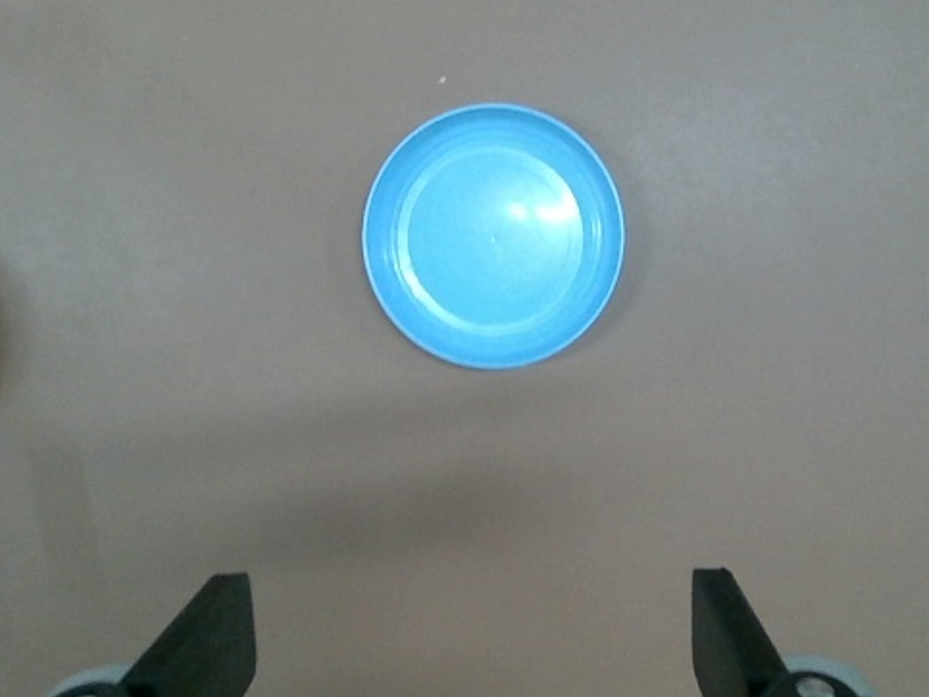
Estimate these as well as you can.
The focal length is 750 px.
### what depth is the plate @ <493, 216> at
Roughly 22.5 in

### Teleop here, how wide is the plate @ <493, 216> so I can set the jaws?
Roughly 7.7 in

